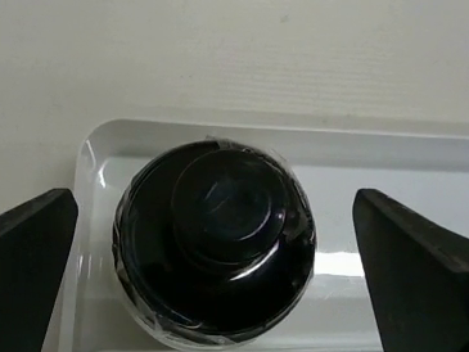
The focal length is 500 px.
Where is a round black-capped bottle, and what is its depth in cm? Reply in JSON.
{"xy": [213, 234], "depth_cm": 10.4}
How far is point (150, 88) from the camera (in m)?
0.27
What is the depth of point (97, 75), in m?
0.27
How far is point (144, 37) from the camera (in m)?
0.28
